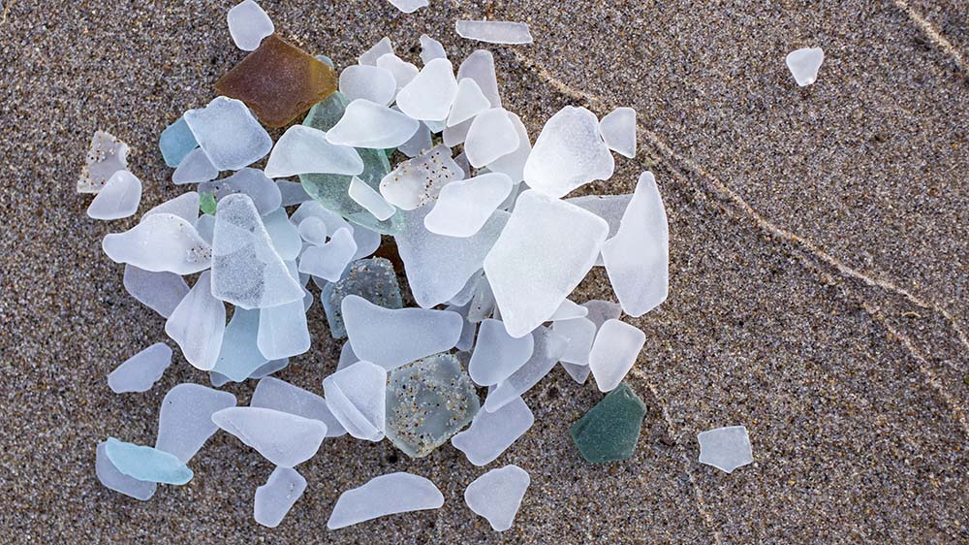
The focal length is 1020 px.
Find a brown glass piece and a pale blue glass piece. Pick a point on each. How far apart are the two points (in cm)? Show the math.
Brown glass piece: pixel (278, 81), depth ≈ 28.2 cm
Pale blue glass piece: pixel (146, 463), depth ≈ 28.7 cm
Difference across the image ≈ 11.3 cm
Depth difference = 28.7 - 28.2 = 0.5 cm
Total distance = √(difference across the image² + depth difference²) = √(11.3² + 0.5²) = 11.3 cm
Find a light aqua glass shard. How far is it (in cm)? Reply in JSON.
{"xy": [341, 182], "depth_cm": 28.1}
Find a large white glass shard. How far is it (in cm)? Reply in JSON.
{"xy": [541, 258], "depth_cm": 27.4}
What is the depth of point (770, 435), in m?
0.294
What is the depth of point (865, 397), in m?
0.293
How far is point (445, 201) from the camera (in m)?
0.275
